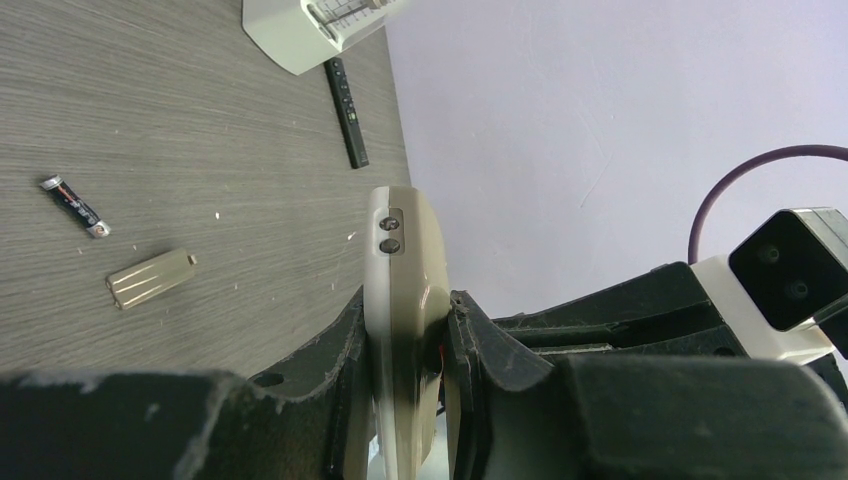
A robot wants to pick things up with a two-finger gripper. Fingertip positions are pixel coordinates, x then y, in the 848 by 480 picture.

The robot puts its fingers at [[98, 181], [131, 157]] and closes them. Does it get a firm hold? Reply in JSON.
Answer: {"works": false, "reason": "misses"}

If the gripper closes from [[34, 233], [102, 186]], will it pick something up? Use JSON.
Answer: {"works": true}

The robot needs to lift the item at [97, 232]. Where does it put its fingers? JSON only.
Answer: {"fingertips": [[52, 225], [91, 194]]}

